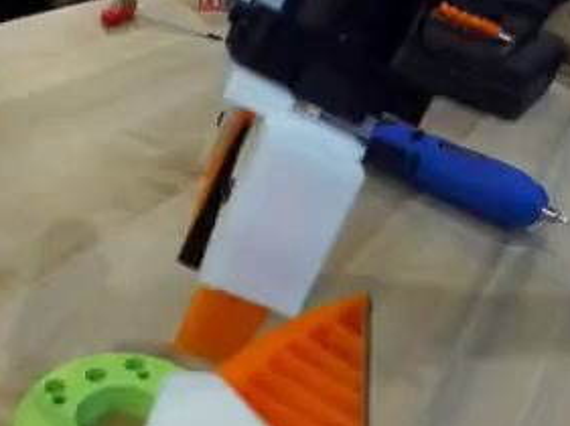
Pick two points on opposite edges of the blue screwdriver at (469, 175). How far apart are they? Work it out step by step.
True span ≈ 4.4 cm
Endpoints: (455, 206), (479, 155)
Apparent span = √((479 − 455)² + (206 − 155)²) = 56 px
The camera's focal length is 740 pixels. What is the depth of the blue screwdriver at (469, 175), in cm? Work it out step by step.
Distance from the camera = focal length × true span ÷ apparent span = 740 × 4.4 ÷ 56 = 58.1 cm
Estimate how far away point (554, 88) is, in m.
0.903
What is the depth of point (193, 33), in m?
0.808
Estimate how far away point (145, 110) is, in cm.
63.4
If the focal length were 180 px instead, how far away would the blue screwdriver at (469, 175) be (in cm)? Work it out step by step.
Distance from the camera = focal length × true span ÷ apparent span = 180 × 4.4 ÷ 56 = 14.1 cm
